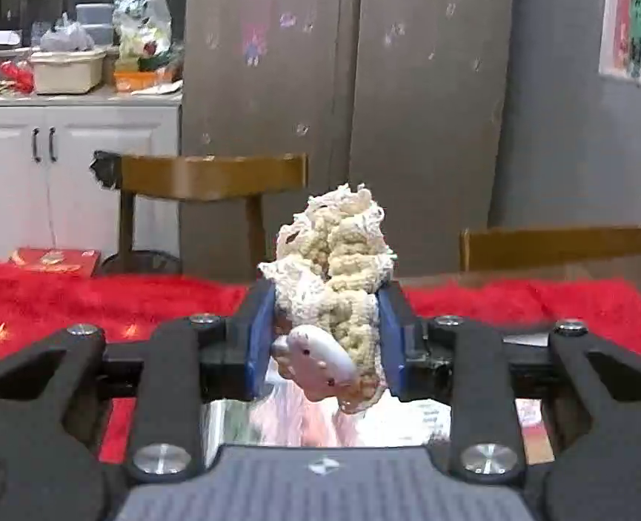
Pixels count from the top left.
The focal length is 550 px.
the surface at (324, 160) z distance from camera (centimeters):
152
viewer distance to the surface at (2, 182) (centimeters):
169
the surface at (605, 178) depth from viewpoint (centimeters):
127
the surface at (268, 78) distance from viewpoint (centimeters):
139
true distance the surface at (457, 202) to the surface at (141, 502) (centimeters):
167
spatial distance the surface at (422, 360) to the surface at (324, 160) (centimeters):
144
3D dist the surface at (2, 182) to the surface at (605, 178) (centimeters):
187
depth difference (the surface at (422, 360) farther than the surface at (141, 502)) (centimeters):
5
